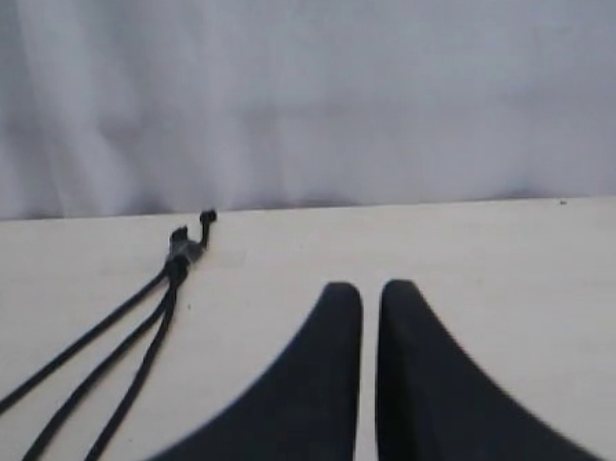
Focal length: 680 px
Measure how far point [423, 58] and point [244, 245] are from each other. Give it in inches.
Approximately 10.4 in
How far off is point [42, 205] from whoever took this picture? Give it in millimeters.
Approximately 814 mm
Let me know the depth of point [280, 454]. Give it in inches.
Approximately 2.6 in
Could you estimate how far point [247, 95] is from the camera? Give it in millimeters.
Approximately 717 mm
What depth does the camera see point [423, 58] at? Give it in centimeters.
Approximately 67.2 cm
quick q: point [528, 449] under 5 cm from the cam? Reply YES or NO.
NO
